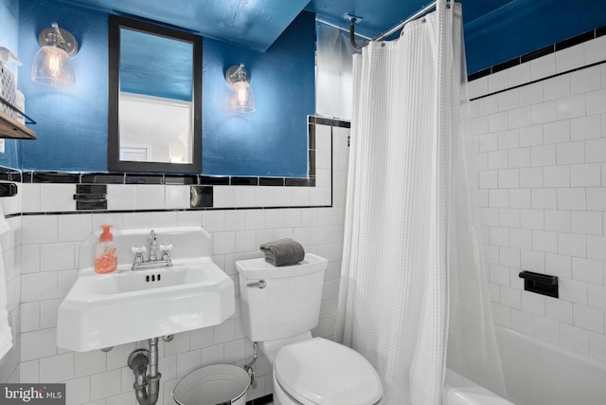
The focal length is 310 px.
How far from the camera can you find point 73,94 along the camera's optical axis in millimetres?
1375

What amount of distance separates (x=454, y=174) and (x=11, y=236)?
1.81 metres

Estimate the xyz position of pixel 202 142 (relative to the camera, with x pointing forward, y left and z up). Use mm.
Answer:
(1636, 538, 318)

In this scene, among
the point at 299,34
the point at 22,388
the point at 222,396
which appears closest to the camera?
the point at 22,388

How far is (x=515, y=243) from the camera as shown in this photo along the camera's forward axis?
74.5 inches

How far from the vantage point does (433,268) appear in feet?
4.22

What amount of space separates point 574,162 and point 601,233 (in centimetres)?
38

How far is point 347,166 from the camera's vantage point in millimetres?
2119

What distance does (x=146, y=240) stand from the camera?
4.87ft

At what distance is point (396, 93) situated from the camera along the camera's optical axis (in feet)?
5.24

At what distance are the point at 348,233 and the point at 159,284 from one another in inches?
42.0

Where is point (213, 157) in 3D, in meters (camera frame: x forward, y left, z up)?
(1.67, 0.49, 0.24)

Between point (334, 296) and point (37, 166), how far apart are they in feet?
5.75

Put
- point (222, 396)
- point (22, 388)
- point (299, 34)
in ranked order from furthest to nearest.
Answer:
point (299, 34)
point (222, 396)
point (22, 388)

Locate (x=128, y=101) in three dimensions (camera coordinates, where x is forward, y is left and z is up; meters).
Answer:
(1.49, 0.85, 0.49)

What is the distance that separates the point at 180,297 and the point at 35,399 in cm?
84

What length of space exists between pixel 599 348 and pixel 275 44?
2402 mm

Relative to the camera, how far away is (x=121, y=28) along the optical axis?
148 cm

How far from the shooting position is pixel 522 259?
73.4 inches

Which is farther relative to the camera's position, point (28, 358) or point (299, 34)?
point (299, 34)

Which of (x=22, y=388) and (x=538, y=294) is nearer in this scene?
(x=22, y=388)

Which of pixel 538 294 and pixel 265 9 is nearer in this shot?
pixel 265 9

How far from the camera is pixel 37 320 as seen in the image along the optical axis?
1312mm
